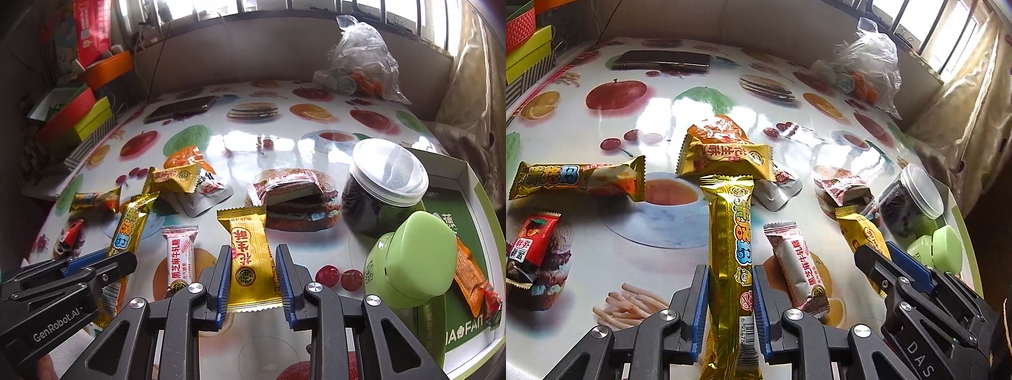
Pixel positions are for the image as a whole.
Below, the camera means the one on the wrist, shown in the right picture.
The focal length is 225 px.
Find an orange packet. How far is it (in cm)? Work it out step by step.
Position in the image: (718, 130)
Endpoints: (686, 129), (742, 129)
Size in the image = 742 - 686 = 56 px
Actual size ~ 5.8 cm
Distance from the camera = focal length * actual size / size in the image = 225 * 5.8 / 56 = 23.3 cm
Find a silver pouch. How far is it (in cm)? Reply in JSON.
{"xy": [775, 192], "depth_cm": 19.3}
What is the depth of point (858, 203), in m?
0.216
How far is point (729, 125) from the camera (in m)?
0.229
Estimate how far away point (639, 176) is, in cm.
16.0
